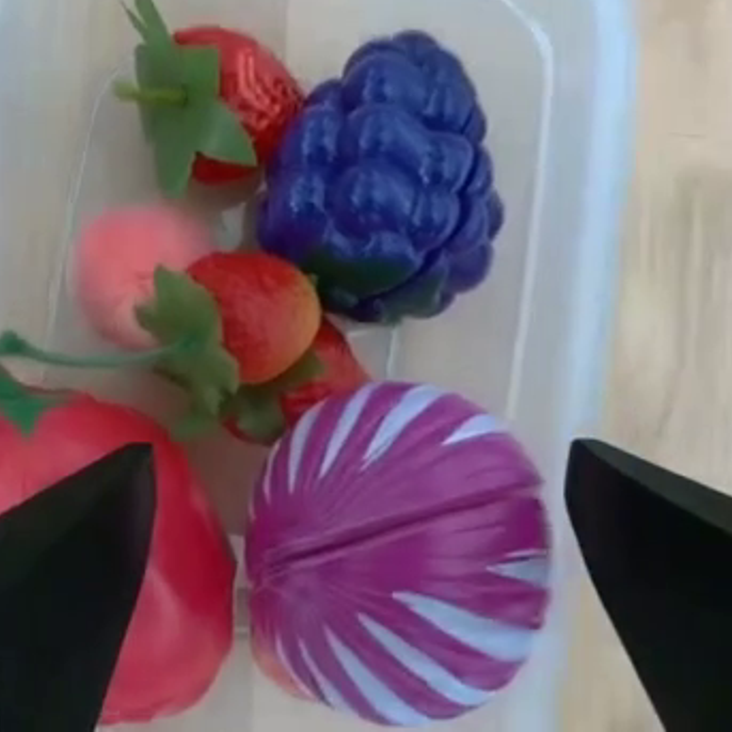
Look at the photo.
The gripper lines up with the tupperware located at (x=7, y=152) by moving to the left.
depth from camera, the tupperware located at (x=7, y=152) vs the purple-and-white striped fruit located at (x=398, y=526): farther
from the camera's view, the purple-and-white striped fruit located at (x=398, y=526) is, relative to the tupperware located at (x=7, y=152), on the right.
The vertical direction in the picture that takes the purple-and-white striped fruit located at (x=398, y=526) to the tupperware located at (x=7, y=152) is up.
